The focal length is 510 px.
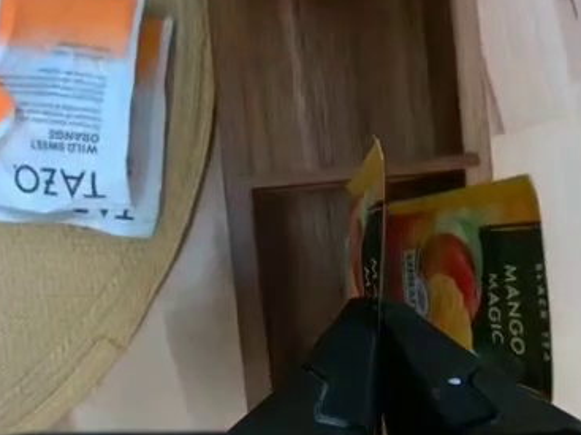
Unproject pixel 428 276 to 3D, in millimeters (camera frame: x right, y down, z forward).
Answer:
(40, 17, 147)

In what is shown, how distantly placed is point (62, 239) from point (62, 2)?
87mm

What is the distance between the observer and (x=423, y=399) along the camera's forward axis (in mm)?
69

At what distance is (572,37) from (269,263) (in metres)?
0.147

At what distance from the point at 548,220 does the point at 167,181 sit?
14.9 centimetres

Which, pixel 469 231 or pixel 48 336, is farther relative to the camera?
pixel 48 336

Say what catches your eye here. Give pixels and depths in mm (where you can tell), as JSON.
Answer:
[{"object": "wooden box", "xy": [339, 52], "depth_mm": 195}, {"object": "yellow sachet", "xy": [368, 228]}]

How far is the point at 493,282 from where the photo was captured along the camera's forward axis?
0.414 feet

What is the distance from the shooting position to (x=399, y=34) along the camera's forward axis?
19.3cm

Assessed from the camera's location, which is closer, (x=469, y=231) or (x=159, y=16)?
(x=469, y=231)

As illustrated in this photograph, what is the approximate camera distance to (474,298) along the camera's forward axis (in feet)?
0.429

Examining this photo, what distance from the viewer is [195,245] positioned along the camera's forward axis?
20.2 cm

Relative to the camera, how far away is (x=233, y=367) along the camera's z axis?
200mm

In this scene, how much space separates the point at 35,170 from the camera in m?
0.192

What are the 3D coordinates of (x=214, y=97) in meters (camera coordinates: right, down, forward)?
(-0.028, -0.046, 0.202)

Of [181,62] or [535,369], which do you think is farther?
[181,62]

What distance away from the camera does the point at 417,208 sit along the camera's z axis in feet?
0.502

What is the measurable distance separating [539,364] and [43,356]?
178mm
